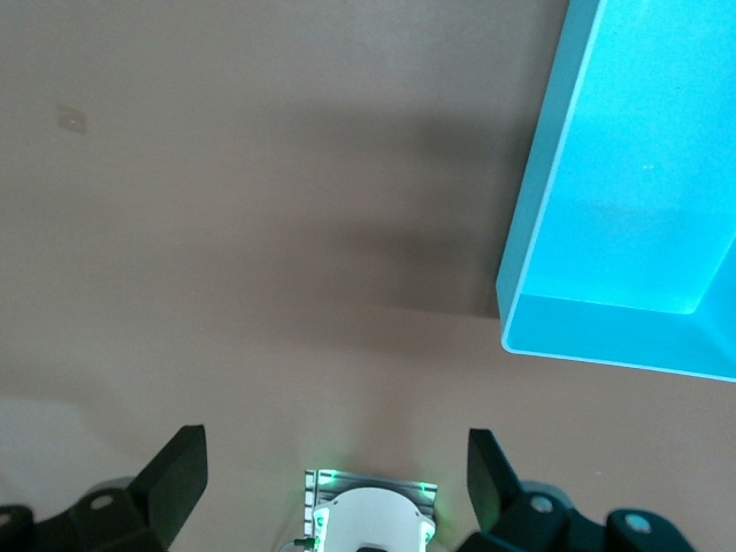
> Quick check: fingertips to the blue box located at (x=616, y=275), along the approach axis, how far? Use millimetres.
310 mm.
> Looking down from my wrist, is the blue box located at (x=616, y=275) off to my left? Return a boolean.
False
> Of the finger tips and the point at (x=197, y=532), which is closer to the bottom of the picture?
The point at (x=197, y=532).
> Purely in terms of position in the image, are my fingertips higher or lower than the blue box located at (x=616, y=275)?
Lower.
